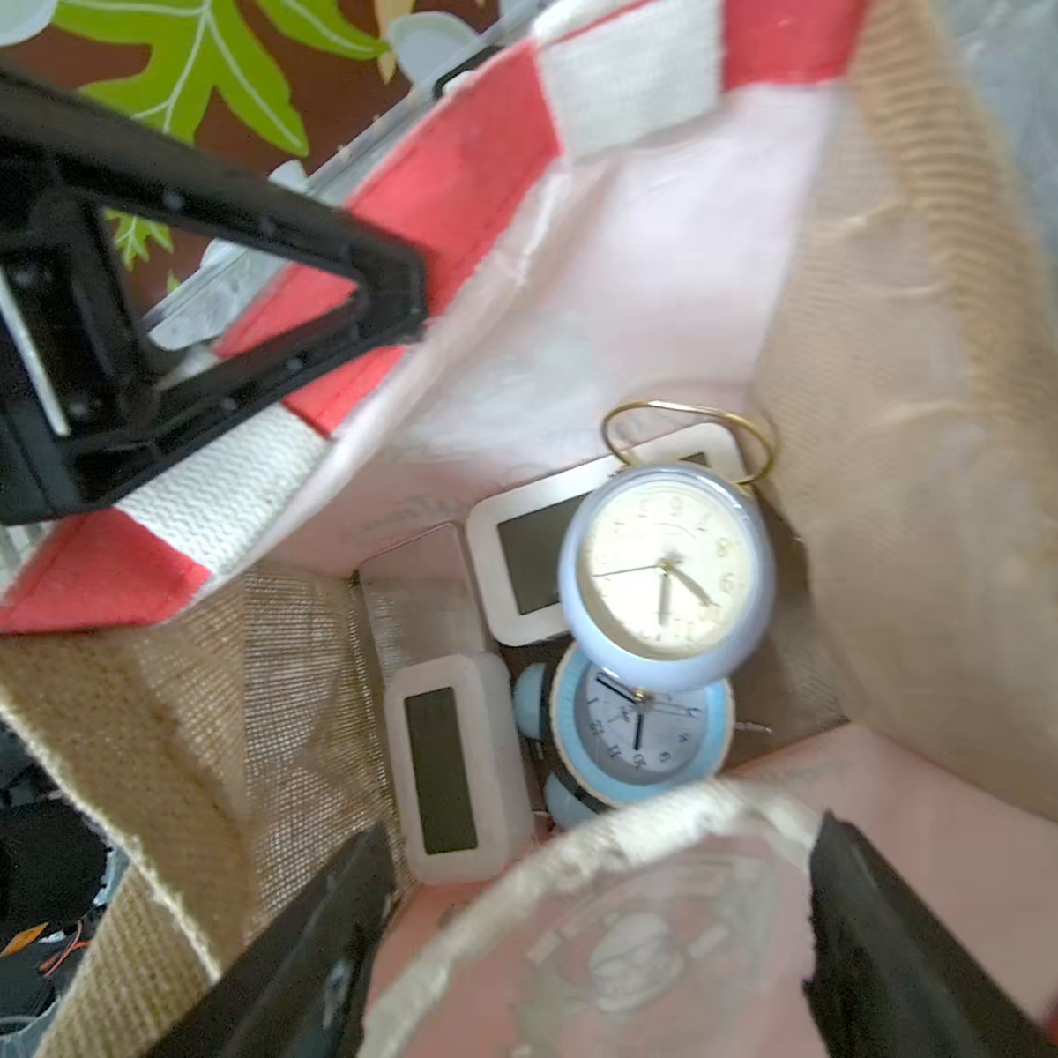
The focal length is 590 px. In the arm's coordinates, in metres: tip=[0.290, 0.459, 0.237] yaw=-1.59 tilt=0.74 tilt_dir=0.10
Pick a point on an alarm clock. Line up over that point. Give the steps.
Alarm clock: pixel (666, 573)
Spot straight below the gripper: (634, 758)
Offset right in the picture ~ 0.016 m
Offset up in the picture ~ 0.068 m
Picture right, in the arm's axes = (cos(yaw), sin(yaw)) = (cos(-1.59), sin(-1.59)) = (-0.019, -1.000)
Picture up, in the arm's axes = (-sin(yaw), cos(yaw)) = (1.000, -0.019)
Move = offset right * picture right + offset up * picture up = 0.016 * (-0.019, -1.000) + 0.068 * (1.000, -0.019) = (0.068, -0.017) m
Goal = tip + move = (0.290, 0.459) + (0.068, -0.017) = (0.358, 0.442) m
Length of the move = sqrt(0.068**2 + (-0.017)**2) = 0.070 m
Lined up before moving (within 0.02 m)? 0.070 >= 0.02, so no
